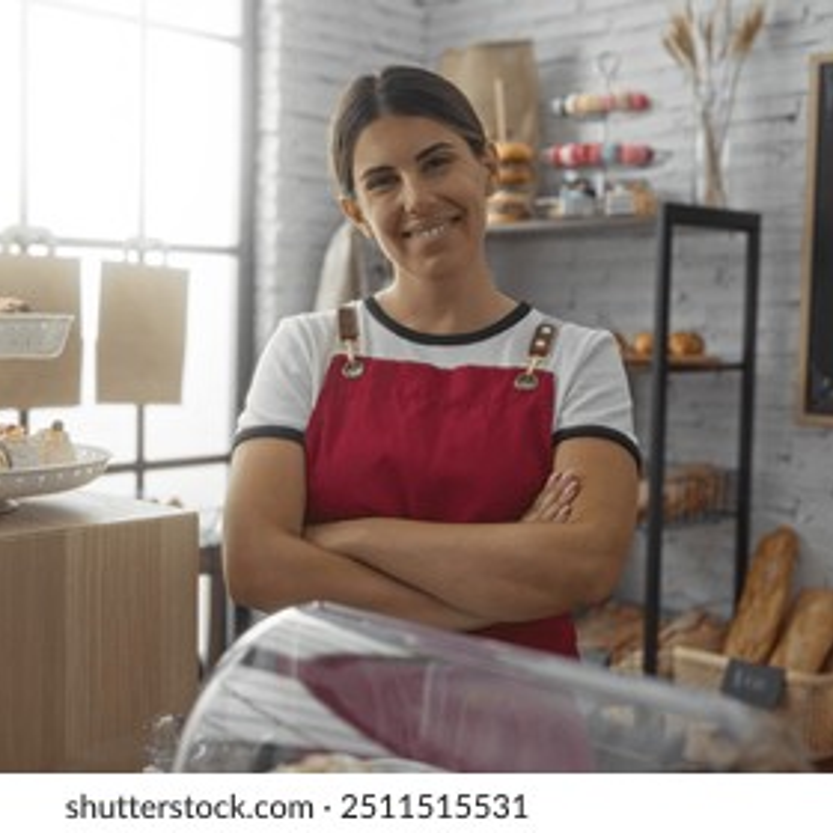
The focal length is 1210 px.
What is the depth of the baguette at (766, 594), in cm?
338.7
